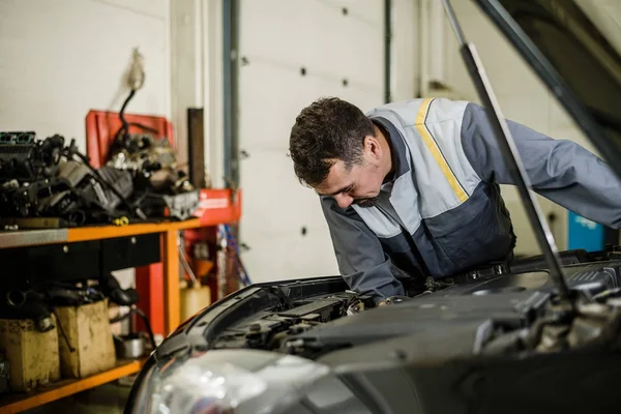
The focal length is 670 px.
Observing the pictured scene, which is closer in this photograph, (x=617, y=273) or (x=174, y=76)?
(x=617, y=273)

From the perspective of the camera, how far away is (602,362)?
38.9 inches

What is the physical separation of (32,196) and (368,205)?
1.62m

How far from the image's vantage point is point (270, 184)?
5199mm

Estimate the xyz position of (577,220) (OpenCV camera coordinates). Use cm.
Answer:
(250, 13, 630)

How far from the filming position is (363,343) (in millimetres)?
1214

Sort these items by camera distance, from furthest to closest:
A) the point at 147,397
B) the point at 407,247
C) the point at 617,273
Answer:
the point at 407,247 > the point at 617,273 > the point at 147,397

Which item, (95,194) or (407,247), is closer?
(407,247)

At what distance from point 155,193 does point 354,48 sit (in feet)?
10.7

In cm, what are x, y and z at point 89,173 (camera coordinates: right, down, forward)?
(-106, -16, 324)

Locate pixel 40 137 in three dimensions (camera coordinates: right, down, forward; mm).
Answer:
(-1490, -386, 3721)

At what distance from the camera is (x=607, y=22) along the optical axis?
134 centimetres

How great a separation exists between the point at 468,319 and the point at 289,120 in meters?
4.32

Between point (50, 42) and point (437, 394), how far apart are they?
3367 millimetres

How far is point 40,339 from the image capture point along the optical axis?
2.91m

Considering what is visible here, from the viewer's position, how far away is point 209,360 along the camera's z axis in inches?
50.1

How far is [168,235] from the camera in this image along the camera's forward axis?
3.55 metres

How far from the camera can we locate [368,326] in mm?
1244

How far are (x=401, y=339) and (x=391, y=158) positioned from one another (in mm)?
1012

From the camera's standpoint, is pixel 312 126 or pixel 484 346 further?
pixel 312 126

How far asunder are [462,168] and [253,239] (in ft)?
10.1

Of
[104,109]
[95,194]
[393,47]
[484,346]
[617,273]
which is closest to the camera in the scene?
[484,346]

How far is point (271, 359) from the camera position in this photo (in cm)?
121
